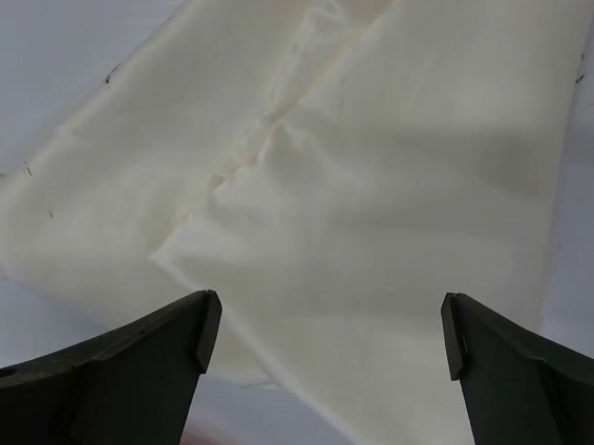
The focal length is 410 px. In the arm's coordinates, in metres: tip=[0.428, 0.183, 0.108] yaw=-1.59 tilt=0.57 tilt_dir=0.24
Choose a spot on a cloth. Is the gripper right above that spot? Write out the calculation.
Cloth: at (332, 163)
Spot straight below the gripper: (360, 234)
Offset right in the picture: about -0.016 m
Offset up in the picture: about 0.039 m
Picture right, in the arm's axes = (cos(yaw), sin(yaw)) = (cos(-1.59), sin(-1.59)) = (-0.019, -1.000)
Picture up, in the arm's axes = (-sin(yaw), cos(yaw)) = (1.000, -0.019)
Move = offset right * picture right + offset up * picture up = -0.016 * (-0.019, -1.000) + 0.039 * (1.000, -0.019) = (0.039, 0.015) m
New position = tip + move = (0.428, 0.183) + (0.039, 0.015) = (0.467, 0.198) m
Length of the move = sqrt(0.039^2 + 0.015^2) = 0.042 m
Lined up (within 0.02 m)? 0.042 >= 0.02, so no
